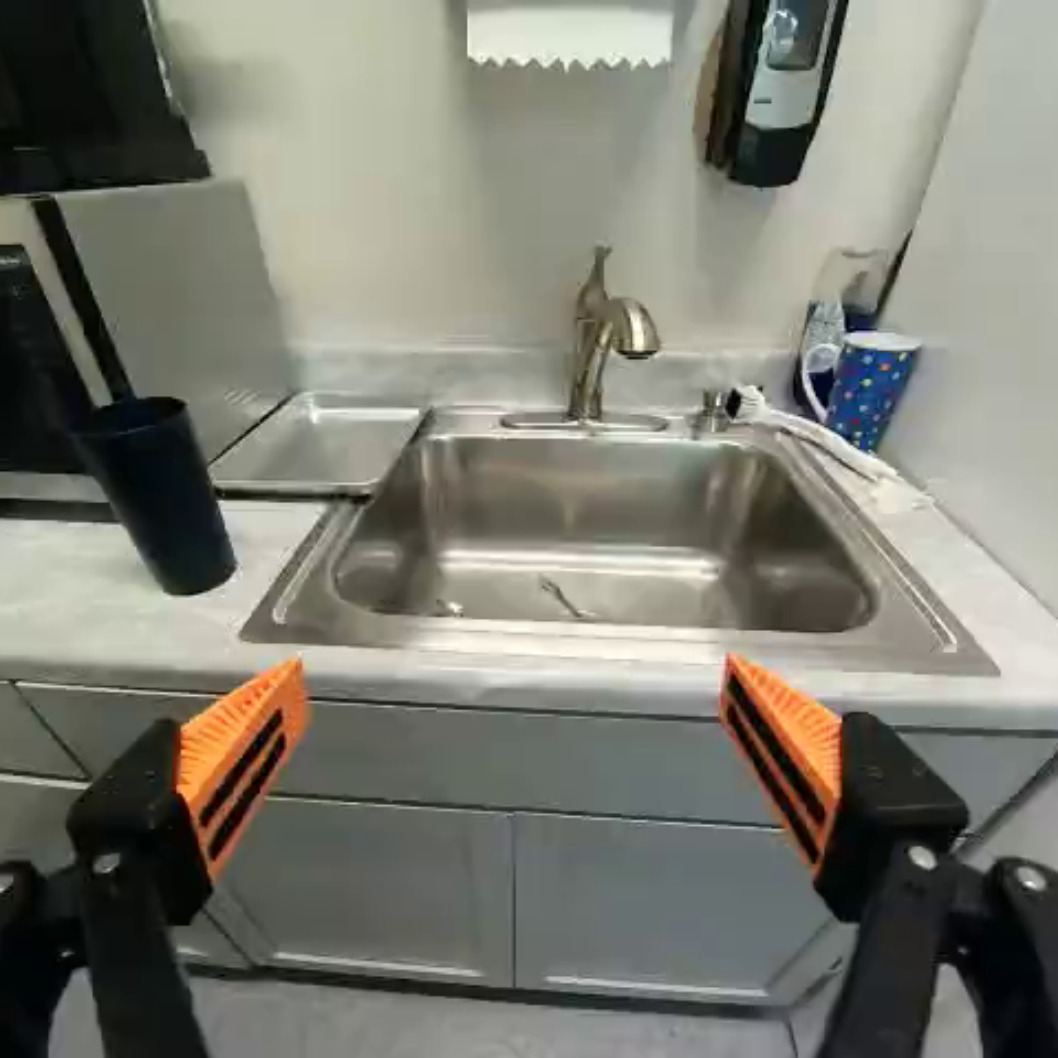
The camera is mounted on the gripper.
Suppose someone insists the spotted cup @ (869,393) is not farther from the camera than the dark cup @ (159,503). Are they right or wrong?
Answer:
Wrong
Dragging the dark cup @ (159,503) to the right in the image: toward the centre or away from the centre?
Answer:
Toward the centre
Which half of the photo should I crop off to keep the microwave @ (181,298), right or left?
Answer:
Right
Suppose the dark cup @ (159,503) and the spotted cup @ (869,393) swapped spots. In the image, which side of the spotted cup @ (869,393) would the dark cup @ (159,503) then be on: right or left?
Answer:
Right
